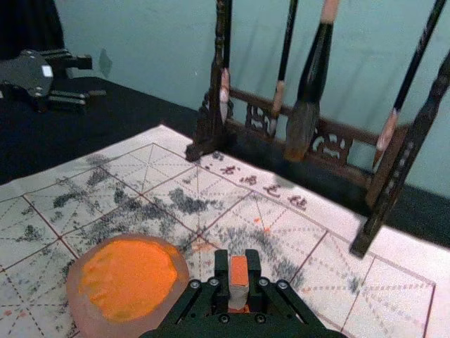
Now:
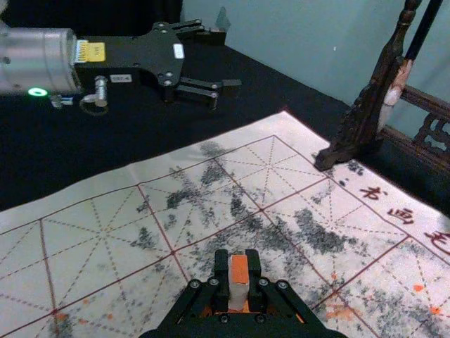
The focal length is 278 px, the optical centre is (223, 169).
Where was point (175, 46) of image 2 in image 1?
[44, 67]
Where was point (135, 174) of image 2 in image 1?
[19, 188]
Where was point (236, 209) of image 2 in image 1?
[119, 198]
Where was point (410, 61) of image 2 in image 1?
[225, 69]
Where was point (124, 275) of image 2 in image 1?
[9, 265]
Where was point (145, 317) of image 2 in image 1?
[33, 290]
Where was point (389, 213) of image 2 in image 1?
[241, 180]
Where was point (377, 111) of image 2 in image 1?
[218, 109]
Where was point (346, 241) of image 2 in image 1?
[209, 203]
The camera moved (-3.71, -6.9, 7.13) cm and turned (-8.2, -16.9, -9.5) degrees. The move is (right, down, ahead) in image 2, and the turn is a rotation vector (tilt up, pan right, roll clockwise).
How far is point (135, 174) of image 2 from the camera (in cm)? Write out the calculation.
Match in image 1: (19, 188)
Lens distortion: small
With the camera's turn undone = (19, 188) rotated by (8.2, 16.9, 9.5) degrees = (127, 125)
Parallax in y = 125 - 174 = -49 px
Pixels from centre = 125 - 169 = -44 px
Depth = (focal length · move down - pixels from centre · move ahead) / parallax = (278 · (-6.9) - (-44) · 7.13) / (-49) = (-1918.2 - (-313.72)) / (-49) = -1604.48 / (-49) = 32.7 cm
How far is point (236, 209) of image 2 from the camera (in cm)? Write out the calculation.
Match in image 1: (119, 198)
Lens distortion: small
With the camera's turn undone = (119, 198) rotated by (8.2, 16.9, 9.5) degrees = (205, 148)
Parallax in y = 148 - 209 = -61 px
Pixels from centre = 148 - 169 = -21 px
Depth = (focal length · move down - pixels from centre · move ahead) / parallax = (278 · (-6.9) - (-21) · 7.13) / (-61) = (-1918.2 - (-149.73)) / (-61) = -1768.47 / (-61) = 29.0 cm
